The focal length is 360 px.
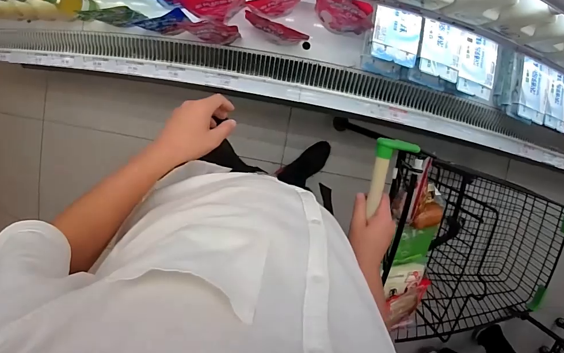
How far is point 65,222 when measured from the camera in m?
0.42

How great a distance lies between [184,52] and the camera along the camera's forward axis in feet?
3.49

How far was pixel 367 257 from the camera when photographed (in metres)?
0.60

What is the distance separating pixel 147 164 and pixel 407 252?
2.382 feet

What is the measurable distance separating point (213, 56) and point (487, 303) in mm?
1230

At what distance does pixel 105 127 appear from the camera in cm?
150.4

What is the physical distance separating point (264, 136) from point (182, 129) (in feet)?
3.69

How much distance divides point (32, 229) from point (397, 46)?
885 mm

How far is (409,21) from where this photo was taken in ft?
2.72

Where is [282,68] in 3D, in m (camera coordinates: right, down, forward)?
(0.011, -0.325, 1.058)

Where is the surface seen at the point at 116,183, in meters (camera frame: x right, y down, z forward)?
(-0.226, 0.011, 0.453)

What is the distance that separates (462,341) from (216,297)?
2.21 m

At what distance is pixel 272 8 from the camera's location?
0.91m

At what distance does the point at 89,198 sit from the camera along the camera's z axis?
0.43 metres

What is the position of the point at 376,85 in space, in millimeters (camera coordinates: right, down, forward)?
(319, -285, 1111)

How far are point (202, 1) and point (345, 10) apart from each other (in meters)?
0.39

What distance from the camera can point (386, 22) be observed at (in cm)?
82.9

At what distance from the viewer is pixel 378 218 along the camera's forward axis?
0.63 m
